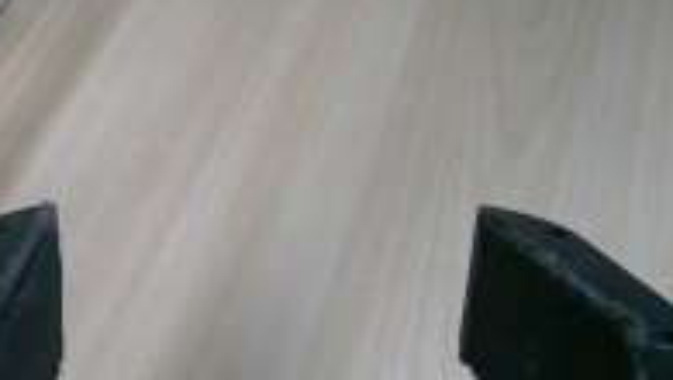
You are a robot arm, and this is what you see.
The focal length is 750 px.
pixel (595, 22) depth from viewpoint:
0.27 m.
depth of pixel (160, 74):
0.21 m.
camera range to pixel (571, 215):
0.22 m.
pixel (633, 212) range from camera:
0.23 m.
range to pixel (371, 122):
0.22 m.
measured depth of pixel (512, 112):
0.24 m.
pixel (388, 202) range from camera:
0.21 m.
